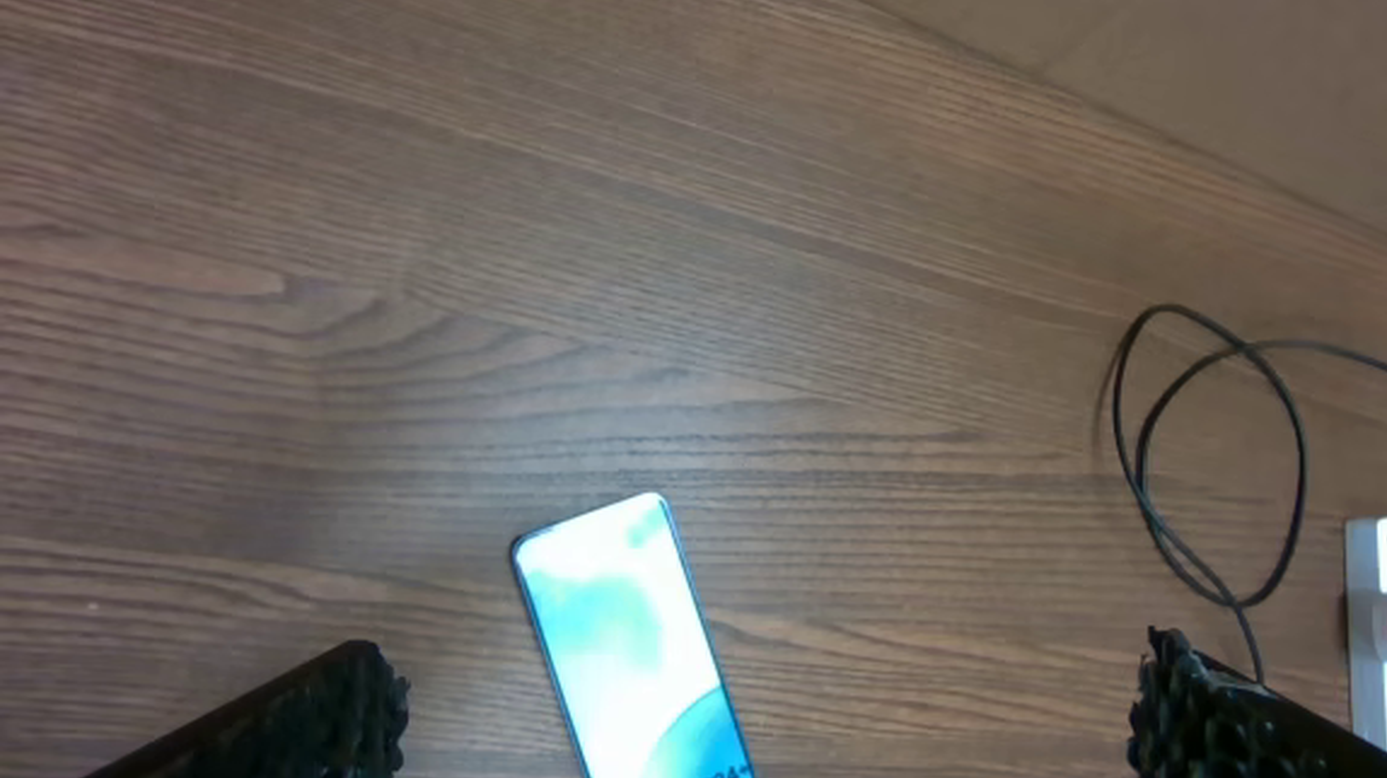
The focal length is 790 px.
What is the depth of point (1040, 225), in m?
0.523
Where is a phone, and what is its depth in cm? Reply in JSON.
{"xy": [605, 573], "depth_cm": 37.2}
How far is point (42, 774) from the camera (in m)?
0.291
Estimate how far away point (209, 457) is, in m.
0.324
